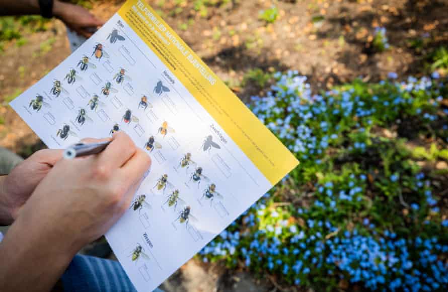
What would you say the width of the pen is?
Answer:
1.3 cm
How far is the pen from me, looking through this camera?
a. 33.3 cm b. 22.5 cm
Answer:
a. 33.3 cm
